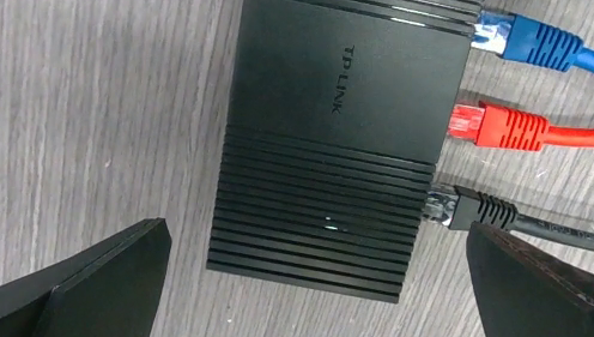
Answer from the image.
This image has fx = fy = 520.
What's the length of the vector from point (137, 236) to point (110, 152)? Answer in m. ~0.071 m
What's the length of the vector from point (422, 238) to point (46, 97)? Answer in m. ~0.143 m
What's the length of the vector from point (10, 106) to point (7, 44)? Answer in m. ~0.021 m
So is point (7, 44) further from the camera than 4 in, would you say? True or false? true
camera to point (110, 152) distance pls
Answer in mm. ~189 mm
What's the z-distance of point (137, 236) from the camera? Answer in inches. ~5.0 in
